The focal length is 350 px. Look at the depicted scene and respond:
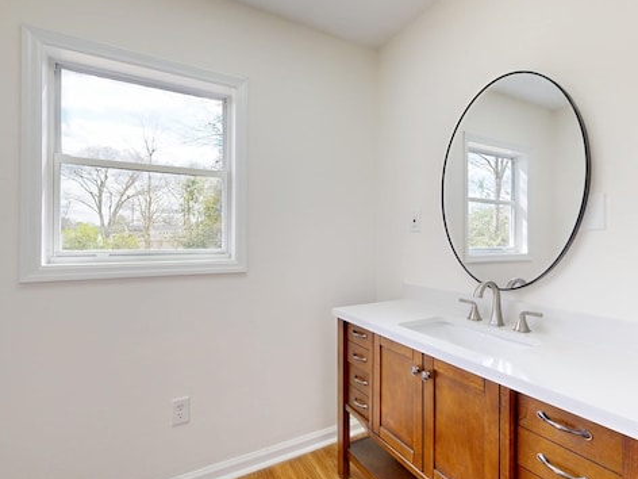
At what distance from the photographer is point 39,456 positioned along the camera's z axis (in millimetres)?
1410

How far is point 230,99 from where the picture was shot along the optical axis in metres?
1.87

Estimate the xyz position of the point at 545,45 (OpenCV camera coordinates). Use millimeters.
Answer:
(900, -774, 1402)

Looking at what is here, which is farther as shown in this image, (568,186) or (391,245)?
(391,245)

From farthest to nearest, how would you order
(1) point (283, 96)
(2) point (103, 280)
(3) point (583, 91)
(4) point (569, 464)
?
1. (1) point (283, 96)
2. (2) point (103, 280)
3. (3) point (583, 91)
4. (4) point (569, 464)

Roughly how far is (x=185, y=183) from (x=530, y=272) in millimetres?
1645

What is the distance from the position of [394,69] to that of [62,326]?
2211 mm

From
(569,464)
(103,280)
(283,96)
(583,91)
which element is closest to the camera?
(569,464)

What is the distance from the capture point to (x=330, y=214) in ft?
6.88

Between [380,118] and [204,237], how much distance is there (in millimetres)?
1346

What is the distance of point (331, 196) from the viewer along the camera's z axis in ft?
6.89

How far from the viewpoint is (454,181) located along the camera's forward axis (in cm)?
175

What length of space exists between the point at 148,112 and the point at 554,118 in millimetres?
1812

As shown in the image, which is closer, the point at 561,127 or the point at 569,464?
the point at 569,464

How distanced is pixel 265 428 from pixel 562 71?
7.04ft

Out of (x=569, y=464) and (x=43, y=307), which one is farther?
(x=43, y=307)

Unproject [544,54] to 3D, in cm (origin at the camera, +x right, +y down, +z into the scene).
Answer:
(90, -74, 141)

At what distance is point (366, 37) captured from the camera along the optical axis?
2.13 m

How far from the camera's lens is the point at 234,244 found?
5.96ft

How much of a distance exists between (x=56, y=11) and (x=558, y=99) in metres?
2.05

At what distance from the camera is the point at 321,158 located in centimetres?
206

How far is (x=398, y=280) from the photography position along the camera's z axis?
6.92 feet

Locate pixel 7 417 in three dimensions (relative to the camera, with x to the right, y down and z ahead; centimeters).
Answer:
(-124, 71, 136)
